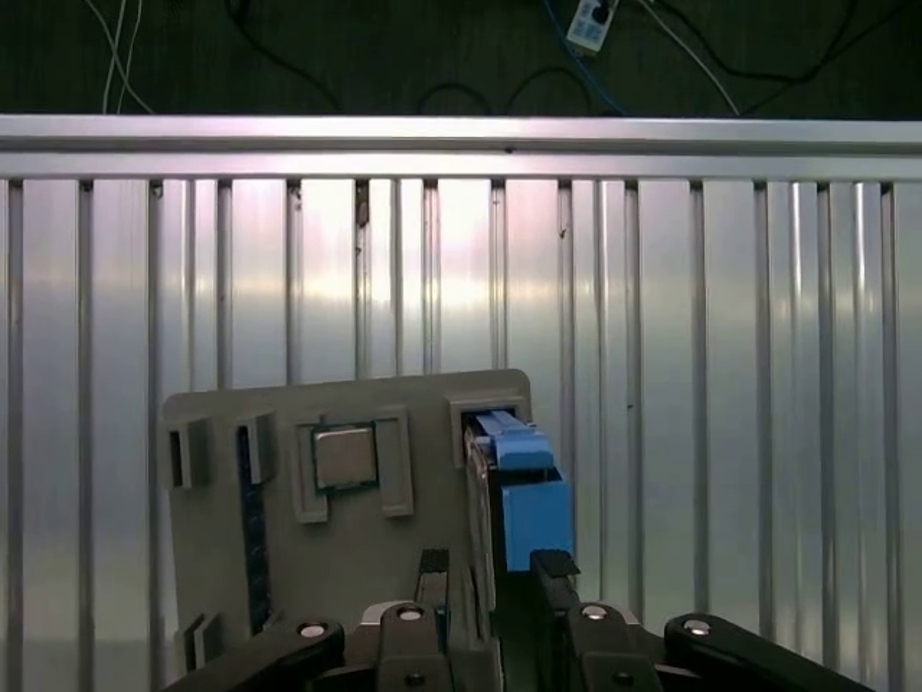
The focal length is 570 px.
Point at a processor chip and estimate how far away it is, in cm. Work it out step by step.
Position in the image: (346, 459)
Opposite edges: (343, 427), (347, 488)
Size in the image = sqrt((347 - 343)^2 + (488 - 427)^2) = 61 px
Real size ≈ 3.3 cm
Depth = focal length * real size / size in the image = 570 * 3.3 / 61 = 30.8 cm
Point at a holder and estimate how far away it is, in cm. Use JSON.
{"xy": [209, 548], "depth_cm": 31.8}
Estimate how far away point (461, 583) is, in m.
0.322
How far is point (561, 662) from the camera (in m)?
0.115
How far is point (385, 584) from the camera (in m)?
0.321
